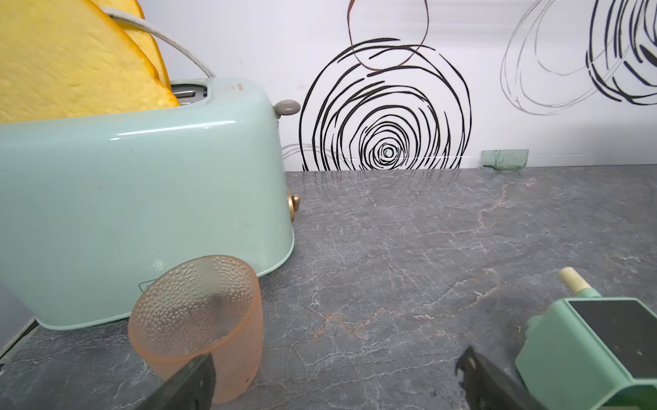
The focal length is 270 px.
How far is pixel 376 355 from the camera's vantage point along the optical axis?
21.3 centimetres

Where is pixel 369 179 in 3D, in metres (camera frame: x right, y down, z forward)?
(0.070, -0.040, 0.450)

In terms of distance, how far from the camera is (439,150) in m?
0.506

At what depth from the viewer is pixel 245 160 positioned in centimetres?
20.7

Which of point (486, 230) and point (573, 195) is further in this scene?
point (573, 195)

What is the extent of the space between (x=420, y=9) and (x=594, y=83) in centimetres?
33.4

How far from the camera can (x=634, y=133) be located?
489 millimetres

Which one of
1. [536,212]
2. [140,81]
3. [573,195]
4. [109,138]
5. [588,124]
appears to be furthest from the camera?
[588,124]

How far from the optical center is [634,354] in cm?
13.0

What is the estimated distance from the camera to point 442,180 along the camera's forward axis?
443 mm

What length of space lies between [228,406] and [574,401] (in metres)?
0.220

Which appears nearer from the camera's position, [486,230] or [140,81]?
[140,81]

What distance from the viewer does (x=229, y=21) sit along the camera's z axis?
1.301 feet

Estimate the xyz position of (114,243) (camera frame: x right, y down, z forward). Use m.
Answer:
(-0.155, 0.027, 0.197)

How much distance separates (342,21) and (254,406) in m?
0.449

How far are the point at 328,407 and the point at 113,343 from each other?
7.50 inches

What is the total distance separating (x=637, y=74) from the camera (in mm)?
441
